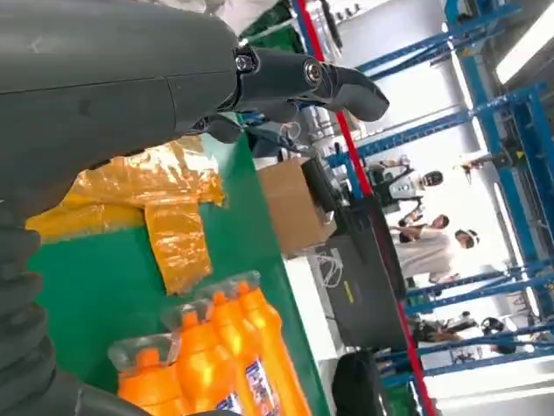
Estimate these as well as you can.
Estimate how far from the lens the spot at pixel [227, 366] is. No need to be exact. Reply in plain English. Roughly 44 cm from the viewpoint.
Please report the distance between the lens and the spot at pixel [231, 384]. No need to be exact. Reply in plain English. Roughly 44 cm.
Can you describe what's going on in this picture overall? A dark robotic hand reaches over a work surface holding shiny packages and a group of bottles. Behind it is a bright indoor space with metal framework, a cardboard box and a few people in the background. The whole view is tilted sideways.
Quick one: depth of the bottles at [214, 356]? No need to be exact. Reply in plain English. 43 cm from the camera.
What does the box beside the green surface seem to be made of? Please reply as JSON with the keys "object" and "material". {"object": "box", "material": "cardboard"}
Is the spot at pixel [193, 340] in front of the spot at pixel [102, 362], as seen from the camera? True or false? false
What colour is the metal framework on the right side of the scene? Mostly blue
